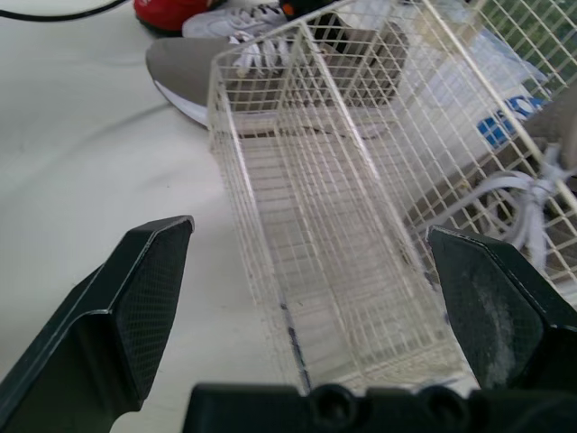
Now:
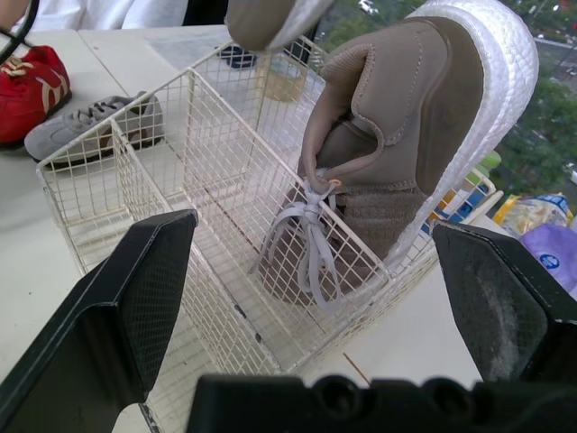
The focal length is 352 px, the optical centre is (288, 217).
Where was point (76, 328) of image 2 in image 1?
on the gripper
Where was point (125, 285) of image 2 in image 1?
on the gripper
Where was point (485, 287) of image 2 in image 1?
on the gripper
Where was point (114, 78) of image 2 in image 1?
out of view
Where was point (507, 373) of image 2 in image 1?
on the gripper
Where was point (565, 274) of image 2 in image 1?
out of view
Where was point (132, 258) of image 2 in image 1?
on the gripper
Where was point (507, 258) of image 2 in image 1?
on the gripper
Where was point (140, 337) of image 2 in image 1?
on the gripper
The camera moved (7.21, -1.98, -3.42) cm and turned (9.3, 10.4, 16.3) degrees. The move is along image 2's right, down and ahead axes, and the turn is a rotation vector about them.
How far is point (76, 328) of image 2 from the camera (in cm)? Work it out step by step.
Same point in image 1: it moves with the camera, so can't triangulate
Depth ≈ 5.5 cm
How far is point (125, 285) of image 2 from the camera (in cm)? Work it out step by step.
Same point in image 1: it moves with the camera, so can't triangulate
Depth ≈ 6.2 cm
